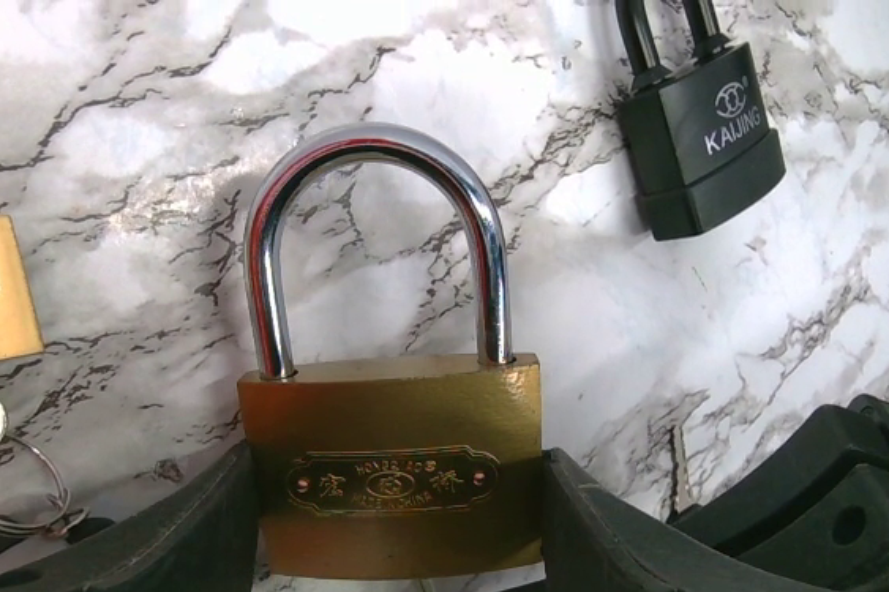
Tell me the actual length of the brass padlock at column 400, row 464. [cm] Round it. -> Physically, the brass padlock at column 400, row 464 is about 10cm in length.
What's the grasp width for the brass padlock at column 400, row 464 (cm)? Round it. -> The brass padlock at column 400, row 464 is roughly 5cm across.
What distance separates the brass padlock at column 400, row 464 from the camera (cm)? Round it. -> Looking through the camera, the brass padlock at column 400, row 464 is about 14cm away.
